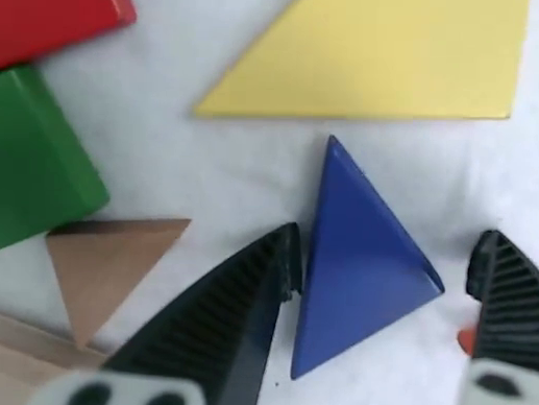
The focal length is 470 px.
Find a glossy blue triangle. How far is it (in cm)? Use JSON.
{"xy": [369, 276], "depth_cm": 11.9}
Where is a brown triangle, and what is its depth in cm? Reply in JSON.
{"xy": [100, 258], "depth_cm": 11.8}
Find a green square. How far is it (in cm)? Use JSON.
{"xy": [40, 184], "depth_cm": 11.1}
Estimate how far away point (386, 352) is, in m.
0.14
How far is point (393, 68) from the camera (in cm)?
10.1
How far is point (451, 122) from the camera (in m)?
0.11
